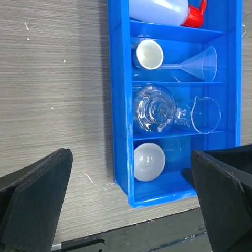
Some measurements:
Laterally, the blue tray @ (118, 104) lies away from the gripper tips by 1.9 cm to the left.
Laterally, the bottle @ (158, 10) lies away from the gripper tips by 4.1 cm to the right.
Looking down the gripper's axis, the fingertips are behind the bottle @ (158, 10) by 25.0 cm.
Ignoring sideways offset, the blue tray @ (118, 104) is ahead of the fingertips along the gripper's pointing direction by 13.5 cm.
